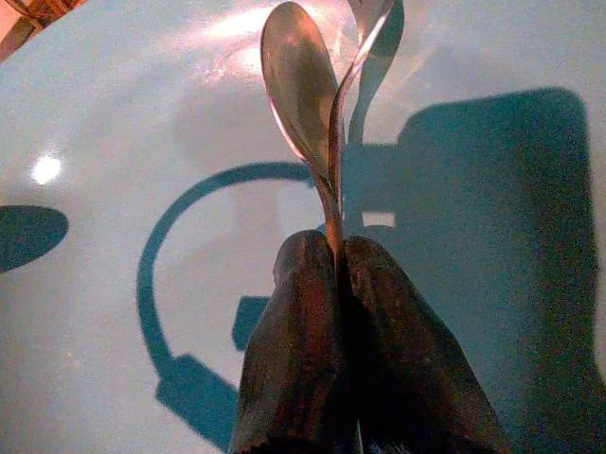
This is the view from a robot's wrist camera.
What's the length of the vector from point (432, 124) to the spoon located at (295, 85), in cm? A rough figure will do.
~4 centimeters.

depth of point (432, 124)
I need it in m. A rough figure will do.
~0.12 meters.

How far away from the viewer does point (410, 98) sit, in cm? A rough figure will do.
~12 centimeters.

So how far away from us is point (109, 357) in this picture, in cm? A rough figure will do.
~12 centimeters.

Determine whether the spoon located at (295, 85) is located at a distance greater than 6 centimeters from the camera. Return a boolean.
True

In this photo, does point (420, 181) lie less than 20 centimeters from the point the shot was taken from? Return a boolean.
True

